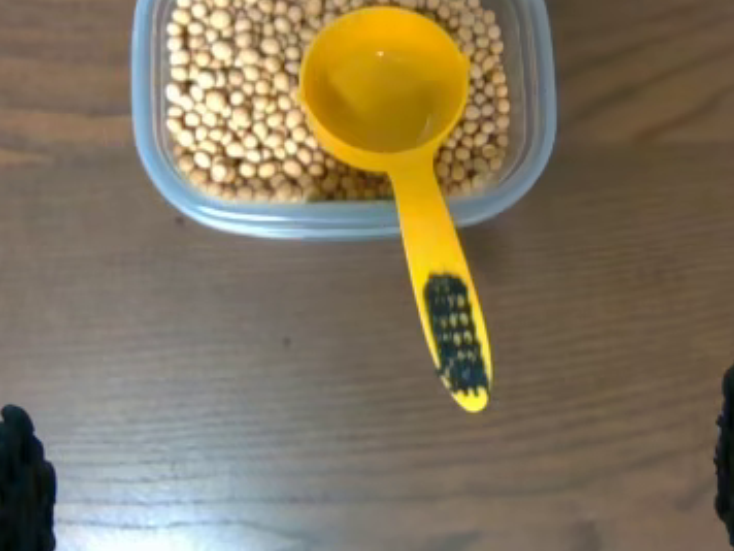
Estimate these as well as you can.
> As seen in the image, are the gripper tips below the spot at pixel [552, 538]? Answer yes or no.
no
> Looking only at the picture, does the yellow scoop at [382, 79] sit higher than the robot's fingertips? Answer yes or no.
yes
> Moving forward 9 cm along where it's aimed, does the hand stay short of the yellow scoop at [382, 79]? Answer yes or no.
yes
